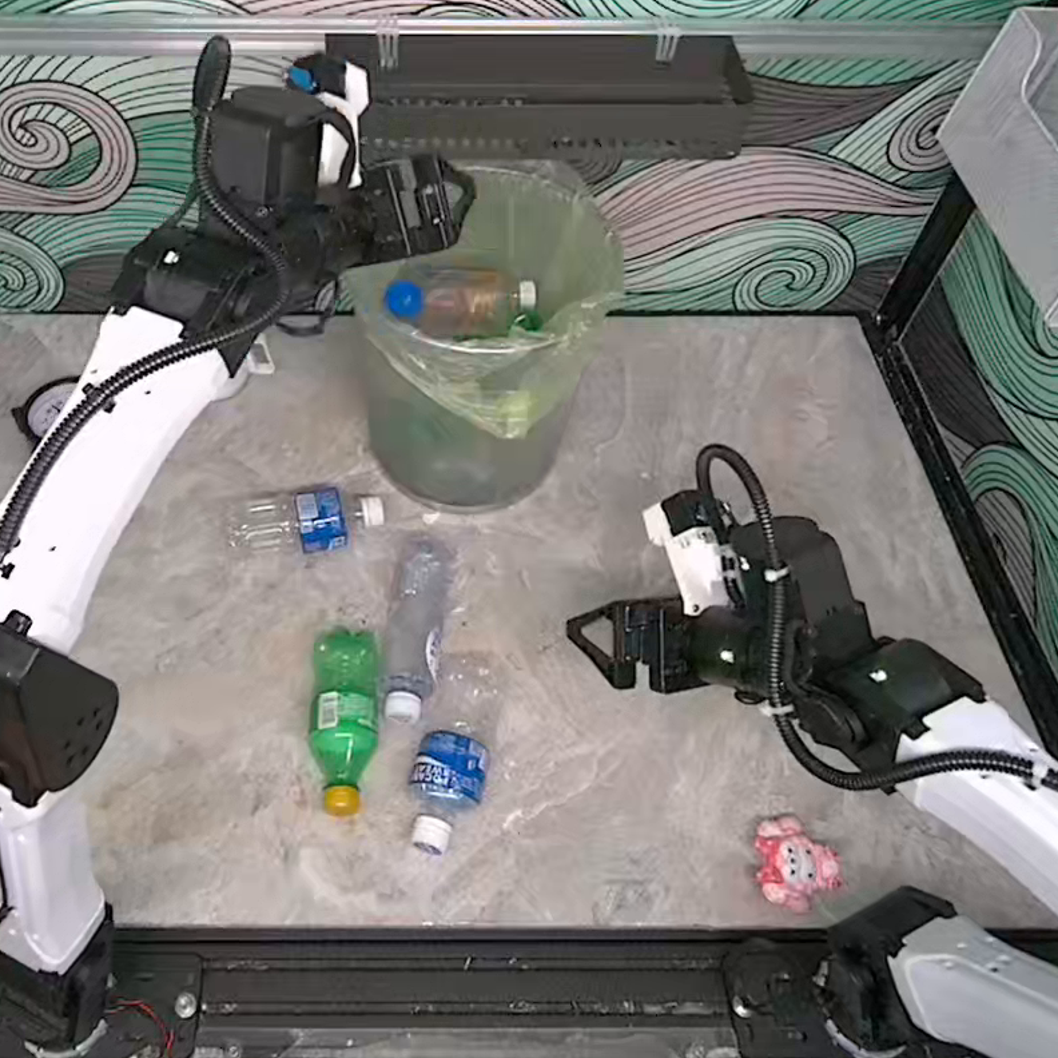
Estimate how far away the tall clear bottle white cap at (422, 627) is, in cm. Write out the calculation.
Opposite edges: (409, 720), (434, 534)
True span ≈ 18.9 cm
Apparent span = √((434 - 409)² + (720 - 534)²) = 188 px
Focal length ≈ 970 px
Depth = focal length × true span / apparent span = 970 × 18.9 / 188 = 97.5 cm
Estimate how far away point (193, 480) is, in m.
1.082
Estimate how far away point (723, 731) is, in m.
0.896
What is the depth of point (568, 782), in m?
0.861
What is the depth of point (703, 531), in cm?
73.0
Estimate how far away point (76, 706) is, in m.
0.501
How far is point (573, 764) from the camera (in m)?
0.877
